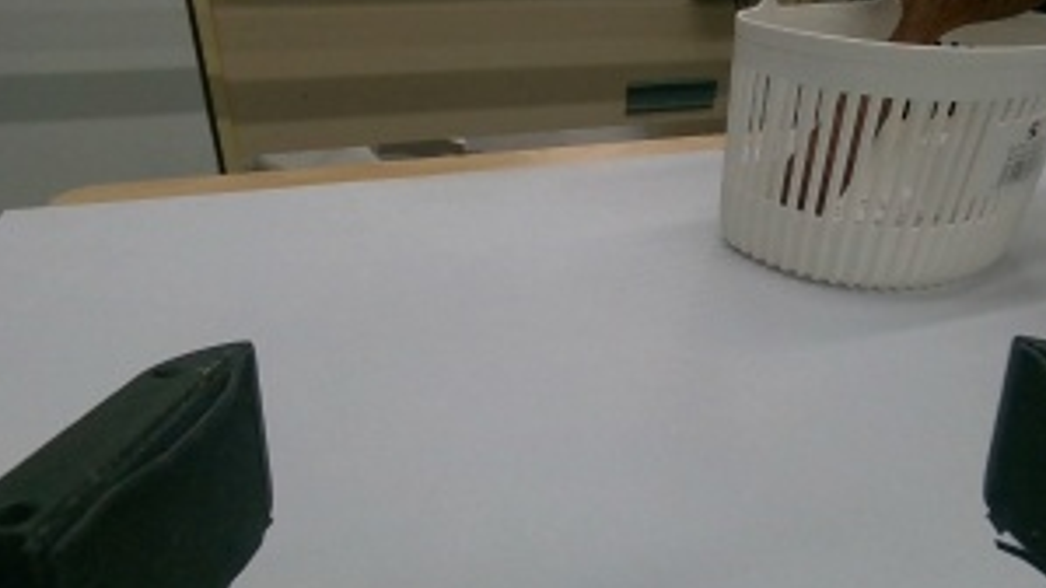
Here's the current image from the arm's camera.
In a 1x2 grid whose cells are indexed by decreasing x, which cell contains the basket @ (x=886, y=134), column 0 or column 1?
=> Column 0.
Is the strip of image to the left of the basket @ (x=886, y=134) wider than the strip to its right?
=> Yes.
